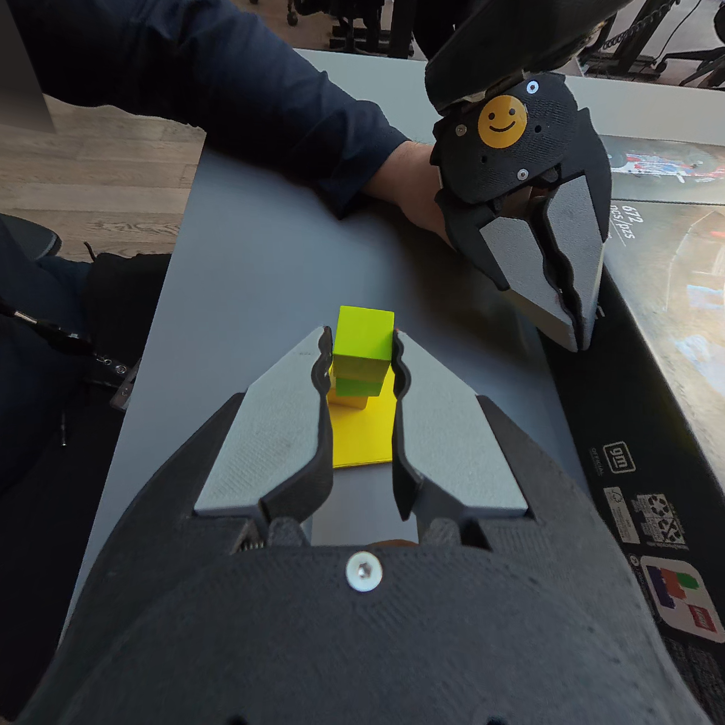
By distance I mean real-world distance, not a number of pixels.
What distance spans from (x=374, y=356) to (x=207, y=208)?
243 millimetres

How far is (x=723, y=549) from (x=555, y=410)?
10.1 cm

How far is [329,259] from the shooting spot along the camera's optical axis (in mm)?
260

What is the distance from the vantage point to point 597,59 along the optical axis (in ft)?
6.91

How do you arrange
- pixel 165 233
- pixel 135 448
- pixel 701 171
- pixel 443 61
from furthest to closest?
pixel 165 233
pixel 701 171
pixel 135 448
pixel 443 61

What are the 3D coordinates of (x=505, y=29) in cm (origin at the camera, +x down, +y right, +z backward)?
(-11.2, 4.8, -10.3)

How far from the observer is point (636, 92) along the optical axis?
1.462 feet

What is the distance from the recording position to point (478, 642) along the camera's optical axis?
43 millimetres

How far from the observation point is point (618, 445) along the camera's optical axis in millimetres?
177

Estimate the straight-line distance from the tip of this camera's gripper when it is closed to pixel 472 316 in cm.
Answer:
13.4

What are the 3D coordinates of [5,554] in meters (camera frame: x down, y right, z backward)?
(0.167, -0.312, -0.265)

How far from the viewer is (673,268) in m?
0.19

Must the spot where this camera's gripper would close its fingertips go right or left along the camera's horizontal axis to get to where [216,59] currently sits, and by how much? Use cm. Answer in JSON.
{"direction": "left", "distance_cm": 11.6}

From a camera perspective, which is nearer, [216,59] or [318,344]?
[318,344]

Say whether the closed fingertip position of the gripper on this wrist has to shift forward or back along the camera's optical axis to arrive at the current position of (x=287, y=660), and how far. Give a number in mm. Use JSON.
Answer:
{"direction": "back", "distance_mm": 112}

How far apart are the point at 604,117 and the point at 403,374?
21.40 inches

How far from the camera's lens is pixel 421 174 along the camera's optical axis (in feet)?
0.76

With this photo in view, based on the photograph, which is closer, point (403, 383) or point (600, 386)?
point (403, 383)

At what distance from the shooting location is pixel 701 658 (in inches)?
5.41

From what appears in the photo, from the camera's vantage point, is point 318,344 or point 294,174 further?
point 294,174

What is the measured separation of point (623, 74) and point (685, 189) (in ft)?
10.32

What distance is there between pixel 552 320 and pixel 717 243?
0.441 ft

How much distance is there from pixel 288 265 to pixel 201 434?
20.2cm

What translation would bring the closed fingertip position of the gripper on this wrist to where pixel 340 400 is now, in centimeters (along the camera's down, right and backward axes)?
(3.8, -1.4, -3.8)

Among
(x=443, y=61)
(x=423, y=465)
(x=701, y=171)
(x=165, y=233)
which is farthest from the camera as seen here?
(x=165, y=233)

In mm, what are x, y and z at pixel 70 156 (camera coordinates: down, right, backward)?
(-943, -1334, -1391)

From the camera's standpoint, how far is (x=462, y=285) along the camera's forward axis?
26.2cm
